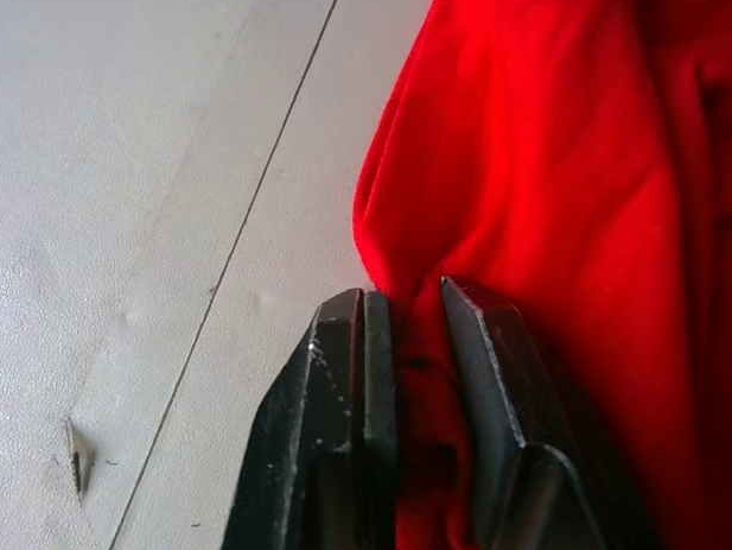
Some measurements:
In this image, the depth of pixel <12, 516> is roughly 9.4 centimetres.
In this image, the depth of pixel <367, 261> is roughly 9.6 centimetres.
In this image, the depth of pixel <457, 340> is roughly 8.1 centimetres.
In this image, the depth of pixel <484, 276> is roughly 9.6 centimetres.
